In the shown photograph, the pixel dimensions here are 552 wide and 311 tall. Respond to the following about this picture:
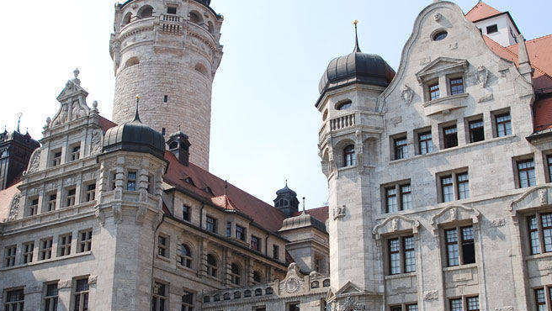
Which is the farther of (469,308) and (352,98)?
(352,98)

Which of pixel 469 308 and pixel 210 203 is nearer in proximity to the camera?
pixel 469 308

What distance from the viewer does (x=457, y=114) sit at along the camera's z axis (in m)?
37.0

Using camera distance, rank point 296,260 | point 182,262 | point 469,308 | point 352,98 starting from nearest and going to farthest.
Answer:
point 469,308
point 352,98
point 182,262
point 296,260

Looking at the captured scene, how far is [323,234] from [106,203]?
66.2ft

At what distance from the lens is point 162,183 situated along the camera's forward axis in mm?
47485

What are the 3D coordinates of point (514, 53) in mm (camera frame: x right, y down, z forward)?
(11994, -5148, 40173)

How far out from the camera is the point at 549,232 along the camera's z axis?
3305 cm

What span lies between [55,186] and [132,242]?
27.6 ft

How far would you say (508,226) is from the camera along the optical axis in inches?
1321

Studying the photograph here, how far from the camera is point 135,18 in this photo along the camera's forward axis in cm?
6920

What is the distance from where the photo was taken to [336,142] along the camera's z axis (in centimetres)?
3915

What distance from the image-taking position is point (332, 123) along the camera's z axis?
3965 centimetres

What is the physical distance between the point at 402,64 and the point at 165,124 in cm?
2976

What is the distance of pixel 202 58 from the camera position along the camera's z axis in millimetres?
69389

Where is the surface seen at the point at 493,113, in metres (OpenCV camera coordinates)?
(9.83, -1.92, 36.10)

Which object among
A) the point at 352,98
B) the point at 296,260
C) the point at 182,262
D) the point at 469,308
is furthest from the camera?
the point at 296,260

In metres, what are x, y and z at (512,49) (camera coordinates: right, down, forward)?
(12.12, -5.47, 41.02)

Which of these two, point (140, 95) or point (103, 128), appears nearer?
point (103, 128)

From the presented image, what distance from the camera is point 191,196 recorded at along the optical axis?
162 feet

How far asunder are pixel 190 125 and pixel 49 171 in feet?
63.4

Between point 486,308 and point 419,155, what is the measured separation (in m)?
8.01

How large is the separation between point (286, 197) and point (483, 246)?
33.0 meters
